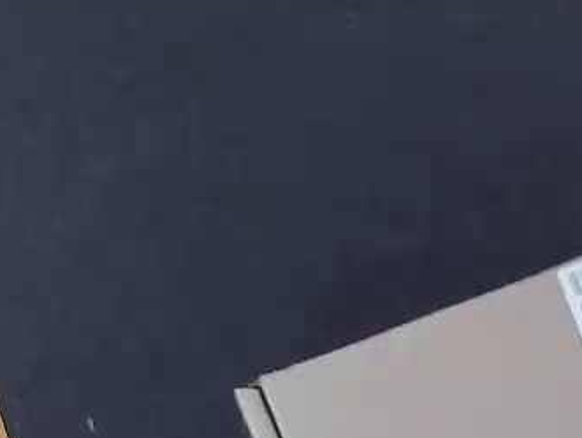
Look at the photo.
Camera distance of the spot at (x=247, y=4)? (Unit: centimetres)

40.3 centimetres

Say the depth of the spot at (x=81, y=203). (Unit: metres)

0.375 metres

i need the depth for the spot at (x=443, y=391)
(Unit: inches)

10.4 inches

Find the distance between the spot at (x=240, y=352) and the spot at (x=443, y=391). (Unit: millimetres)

112 millimetres

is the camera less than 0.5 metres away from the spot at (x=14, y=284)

yes

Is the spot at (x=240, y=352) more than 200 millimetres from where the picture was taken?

yes

